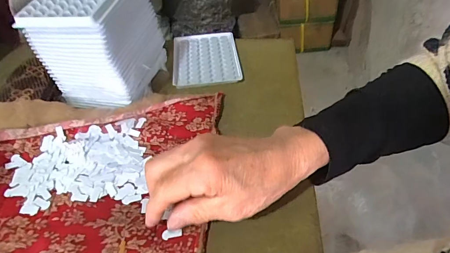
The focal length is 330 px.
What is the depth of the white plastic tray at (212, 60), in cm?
48.8
